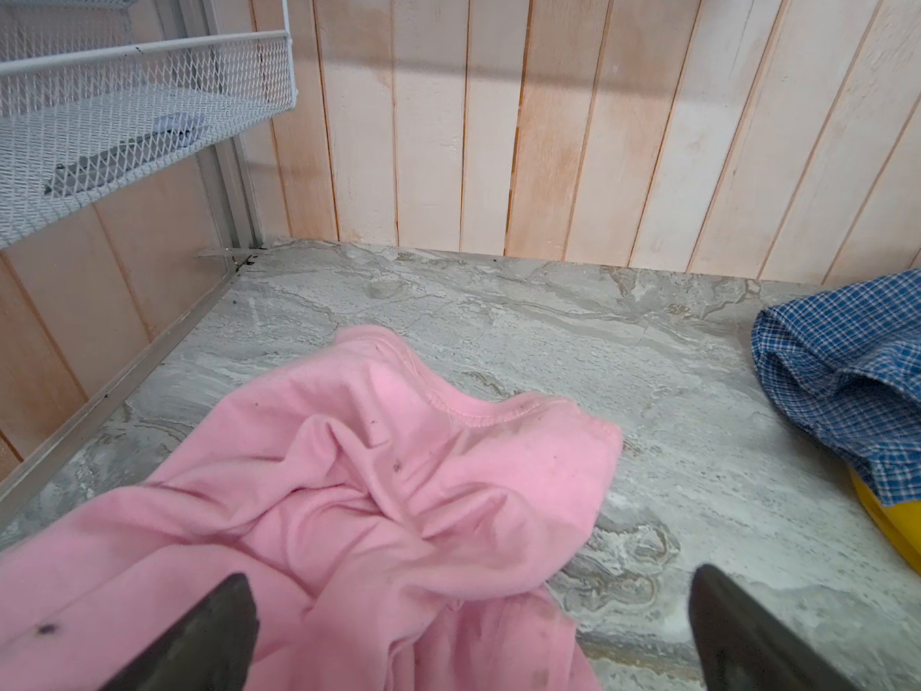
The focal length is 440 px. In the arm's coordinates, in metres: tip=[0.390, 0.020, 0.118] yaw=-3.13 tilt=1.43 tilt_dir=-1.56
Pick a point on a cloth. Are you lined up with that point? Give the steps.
Cloth: pixel (399, 503)
Going straight down, the gripper lands: below the picture
Error right in the picture ≈ -0.027 m
Error up in the picture ≈ 0.072 m
Picture right, in the arm's axes = (cos(yaw), sin(yaw)) = (cos(-3.13), sin(-3.13)) = (-1.000, -0.012)
Picture up, in the arm's axes = (-sin(yaw), cos(yaw)) = (0.012, -1.000)
Move = error right × picture right + error up × picture up = -0.027 × (-1.000, -0.012) + 0.072 × (0.012, -1.000) = (0.028, -0.072) m
New position = tip + move = (0.390, 0.020) + (0.028, -0.072) = (0.418, -0.052) m
Distance to move = √(0.028² + (-0.072)²) = 0.077 m
Lined up (within 0.02 m)? 0.077 ≥ 0.02, so no
